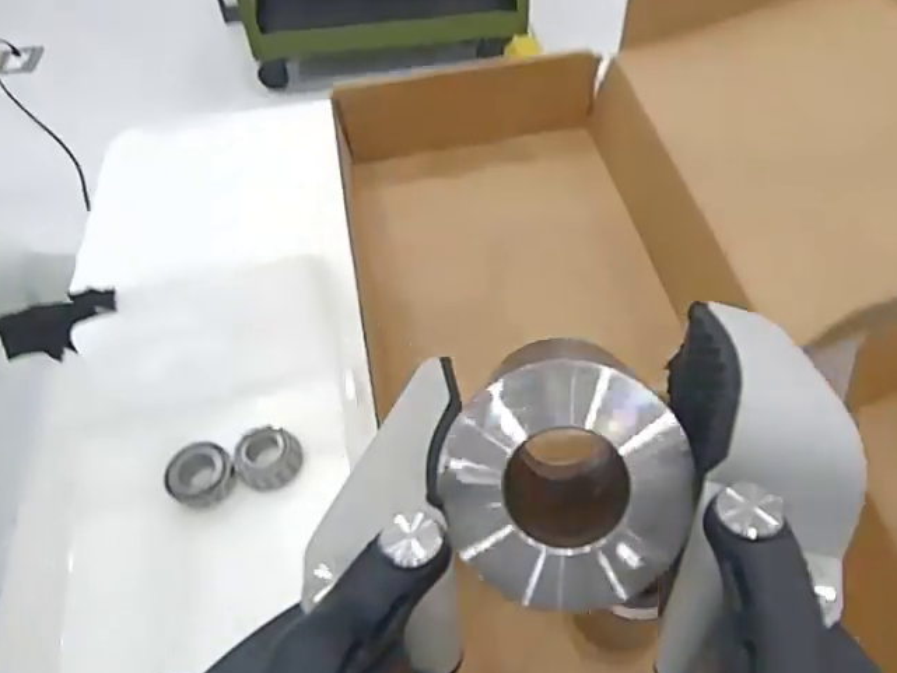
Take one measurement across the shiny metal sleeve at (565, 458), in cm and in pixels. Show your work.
True size ~ 4.1 cm
Endpoints: (554, 612), (574, 354)
Size in pixels = sqrt((574 - 554)**2 + (612 - 354)**2) = 259 px
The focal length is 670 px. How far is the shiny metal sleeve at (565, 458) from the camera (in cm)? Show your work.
Distance = focal length * true size / size in pixels = 670 * 4.1 / 259 = 10.6 cm
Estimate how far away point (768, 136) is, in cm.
43.8
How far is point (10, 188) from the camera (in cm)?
139.7
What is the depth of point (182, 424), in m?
0.42
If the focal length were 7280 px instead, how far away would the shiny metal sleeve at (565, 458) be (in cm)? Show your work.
Distance = focal length * true size / size in pixels = 7280 * 4.1 / 259 = 115.2 cm
